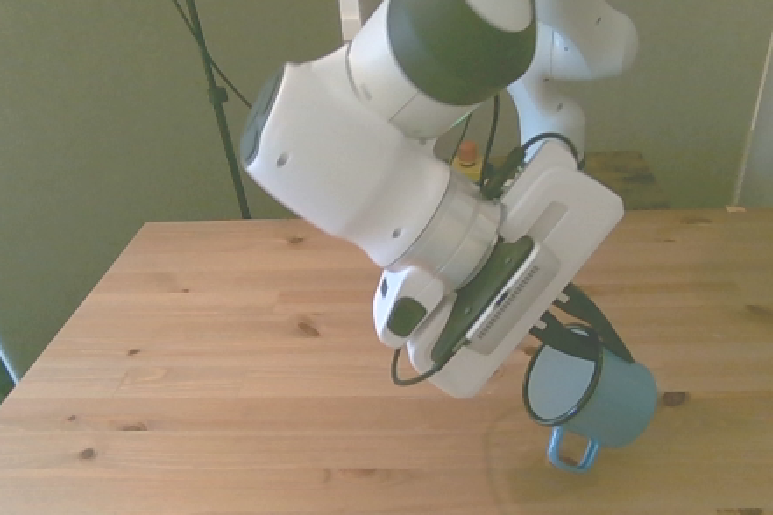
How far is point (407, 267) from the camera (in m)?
0.47
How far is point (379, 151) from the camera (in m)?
0.44
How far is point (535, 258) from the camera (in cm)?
50.9
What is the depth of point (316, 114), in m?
0.43
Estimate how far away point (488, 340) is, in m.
0.53
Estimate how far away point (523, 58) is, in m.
0.44
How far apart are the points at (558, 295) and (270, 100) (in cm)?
25.2
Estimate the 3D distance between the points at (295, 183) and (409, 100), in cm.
9.4
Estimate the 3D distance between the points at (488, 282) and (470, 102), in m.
0.13
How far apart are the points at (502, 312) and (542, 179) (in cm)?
10.5
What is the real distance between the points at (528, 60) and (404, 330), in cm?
20.3
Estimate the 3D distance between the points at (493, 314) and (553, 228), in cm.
7.8
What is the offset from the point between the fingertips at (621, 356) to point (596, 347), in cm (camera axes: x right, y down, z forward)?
-2.5, -1.0, -2.1
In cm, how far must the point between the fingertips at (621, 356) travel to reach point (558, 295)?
9.2
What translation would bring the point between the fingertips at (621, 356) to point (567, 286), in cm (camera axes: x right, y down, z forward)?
-5.3, -6.0, -4.7
